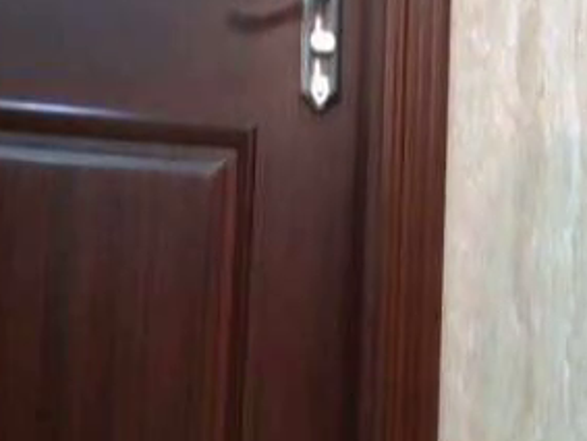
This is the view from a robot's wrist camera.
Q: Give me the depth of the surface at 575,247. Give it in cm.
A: Depth: 66.1 cm.
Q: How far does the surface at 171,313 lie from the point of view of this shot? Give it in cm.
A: Maybe 73.1 cm.
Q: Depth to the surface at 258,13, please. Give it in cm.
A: I'd say 76.7 cm.
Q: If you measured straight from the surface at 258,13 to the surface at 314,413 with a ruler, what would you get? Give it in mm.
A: About 341 mm, straight-line.
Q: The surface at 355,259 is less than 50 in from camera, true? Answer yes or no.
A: Yes
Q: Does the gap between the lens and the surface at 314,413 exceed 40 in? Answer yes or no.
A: No
